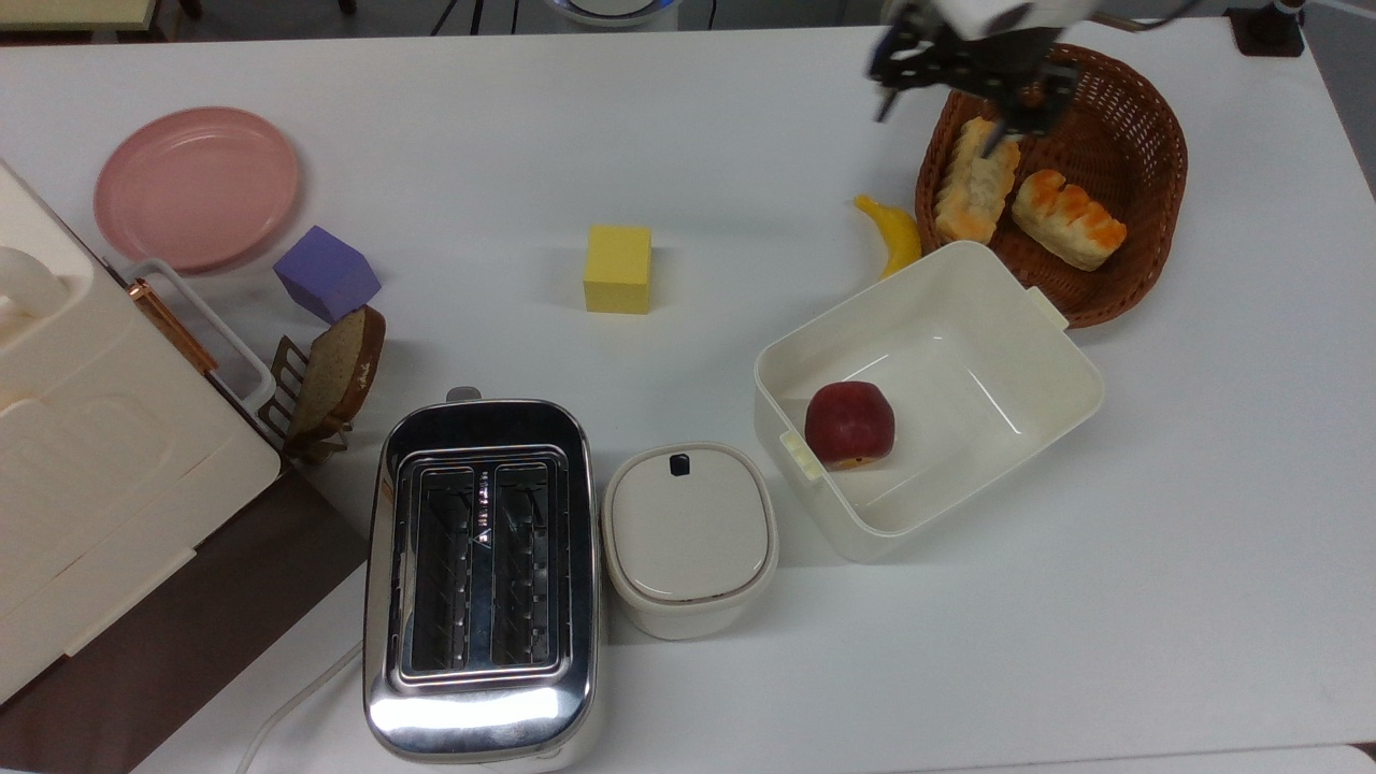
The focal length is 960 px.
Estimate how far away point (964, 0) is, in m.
0.59
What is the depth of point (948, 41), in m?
0.69
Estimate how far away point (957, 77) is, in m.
0.71
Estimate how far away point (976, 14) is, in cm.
58.4
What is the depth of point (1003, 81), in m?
0.71
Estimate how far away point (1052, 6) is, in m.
0.60
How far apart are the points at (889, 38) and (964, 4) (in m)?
0.13
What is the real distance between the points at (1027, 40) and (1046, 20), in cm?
2.5
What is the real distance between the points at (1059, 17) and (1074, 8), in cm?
1.0
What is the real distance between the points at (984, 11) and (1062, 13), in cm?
6.5
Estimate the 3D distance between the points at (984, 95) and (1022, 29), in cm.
9.7
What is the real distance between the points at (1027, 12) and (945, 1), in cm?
5.3
